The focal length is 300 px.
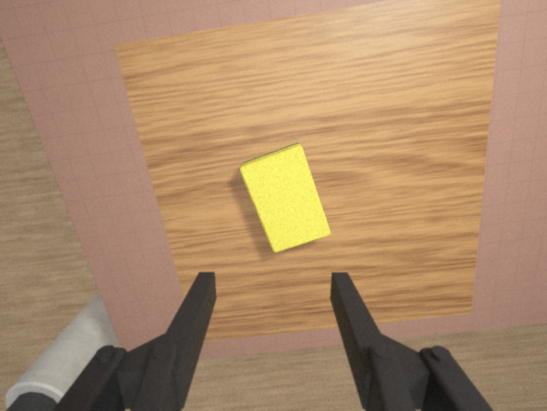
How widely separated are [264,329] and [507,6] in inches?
16.35

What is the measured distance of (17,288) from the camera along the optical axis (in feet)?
4.800

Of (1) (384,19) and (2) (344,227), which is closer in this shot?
(1) (384,19)

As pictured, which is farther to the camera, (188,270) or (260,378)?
(260,378)

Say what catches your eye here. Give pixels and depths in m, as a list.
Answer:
- sponge (285,198): 0.298 m

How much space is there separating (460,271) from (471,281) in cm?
2.0

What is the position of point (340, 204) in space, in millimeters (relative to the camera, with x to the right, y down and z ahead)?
(73, -1, 329)

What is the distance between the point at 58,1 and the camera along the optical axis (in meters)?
0.269

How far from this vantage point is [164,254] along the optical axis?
352 millimetres

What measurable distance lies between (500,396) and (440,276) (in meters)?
1.944

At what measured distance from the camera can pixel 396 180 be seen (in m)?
0.320

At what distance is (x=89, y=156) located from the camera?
0.314m

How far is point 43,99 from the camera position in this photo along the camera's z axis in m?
0.296

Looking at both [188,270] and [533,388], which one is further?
[533,388]

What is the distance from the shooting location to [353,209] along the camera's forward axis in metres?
0.331

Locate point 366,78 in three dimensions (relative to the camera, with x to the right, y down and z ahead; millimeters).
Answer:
(88, -121, 288)

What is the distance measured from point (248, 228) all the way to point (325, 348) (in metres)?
1.454

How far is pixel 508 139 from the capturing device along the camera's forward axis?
1.002 feet
